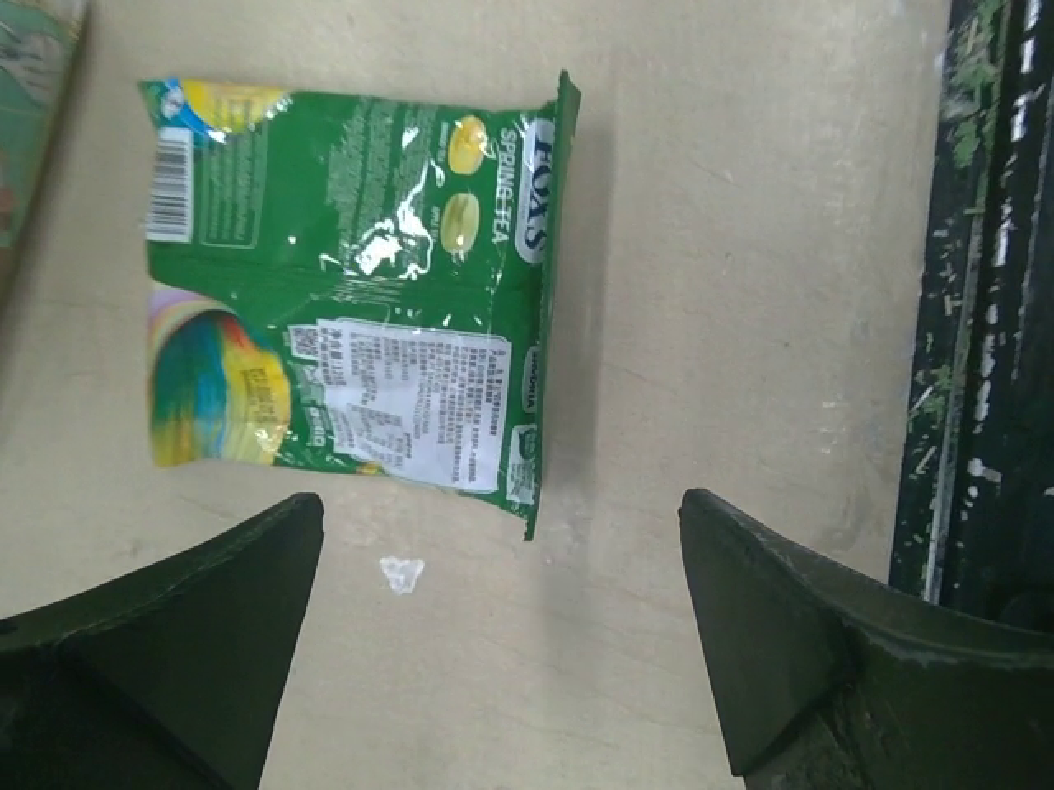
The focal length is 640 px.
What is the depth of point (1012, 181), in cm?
20.2
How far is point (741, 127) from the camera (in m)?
0.210
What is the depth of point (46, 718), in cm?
6.4
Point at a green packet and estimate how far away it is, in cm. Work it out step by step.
Position in the image: (353, 247)
Opposite edges: (151, 311), (551, 305)
Span in the image = √((551 − 151)² + (311 − 305)²) = 400 px
True span ≈ 13.6 cm
Depth = focal length × true span / span in the image = 640 × 13.6 / 400 = 21.8 cm
